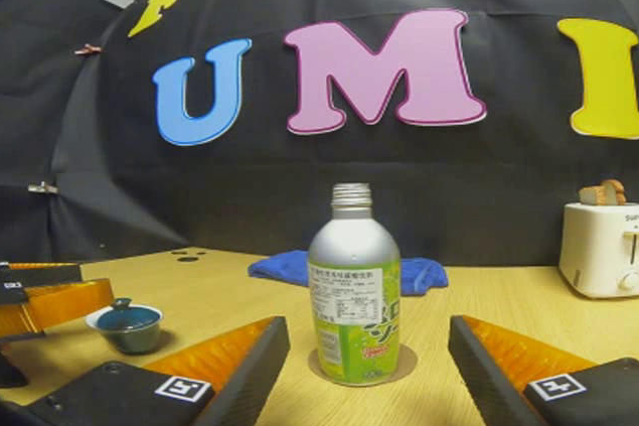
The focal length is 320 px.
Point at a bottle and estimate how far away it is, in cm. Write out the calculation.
Location: (354, 264)
Edges: (309, 284), (400, 284)
Size in pixels = 400 − 309 = 91 px
Physical size ≈ 6.9 cm
Distance from the camera = focal length × physical size / size in pixels = 320 × 6.9 / 91 = 24.3 cm
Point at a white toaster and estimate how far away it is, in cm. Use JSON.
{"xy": [614, 234], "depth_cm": 33.7}
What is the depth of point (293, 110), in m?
0.616
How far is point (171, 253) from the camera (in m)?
0.730
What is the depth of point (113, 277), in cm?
49.5
